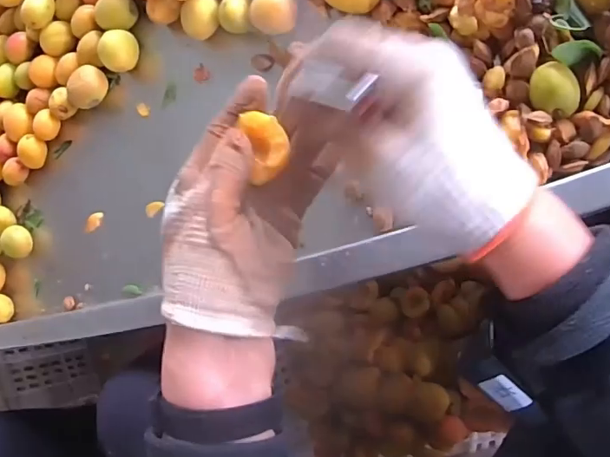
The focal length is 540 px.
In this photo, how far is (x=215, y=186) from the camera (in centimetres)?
27.1

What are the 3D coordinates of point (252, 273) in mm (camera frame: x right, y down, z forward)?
(-27, 24, 275)

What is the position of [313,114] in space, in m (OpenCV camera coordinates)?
(0.004, -0.050, 0.230)

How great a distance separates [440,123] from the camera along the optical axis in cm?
21.6

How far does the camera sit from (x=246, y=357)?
11.19 inches

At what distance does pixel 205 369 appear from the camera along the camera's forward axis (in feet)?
0.911

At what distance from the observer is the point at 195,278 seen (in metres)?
0.262

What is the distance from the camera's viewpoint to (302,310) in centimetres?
71.7

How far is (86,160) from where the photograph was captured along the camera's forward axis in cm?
54.8

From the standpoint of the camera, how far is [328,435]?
0.655 m

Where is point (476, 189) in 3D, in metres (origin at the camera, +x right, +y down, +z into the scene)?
(0.074, -0.016, 0.221)

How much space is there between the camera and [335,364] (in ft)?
2.159
